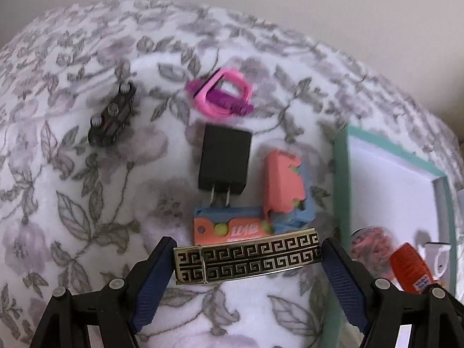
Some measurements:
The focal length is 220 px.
will need to grip the gold-and-black key-pattern bar near x=247, y=259, how wide is it
I need it in m. Reply in plain English.
Roughly 0.020 meters.
the depth at the black plug adapter near x=226, y=157? I need it in m. Reply in plain English.
The depth is 0.173 meters.
Camera-wise, the small black toy car near x=111, y=115 or the gold-and-black key-pattern bar near x=247, y=259, which is closer? Reply in plain English.
The gold-and-black key-pattern bar.
Can you tell how far the orange-and-blue toy near x=268, y=208 is from the camera? I need it in m. Reply in plain English.
Roughly 0.158 meters.
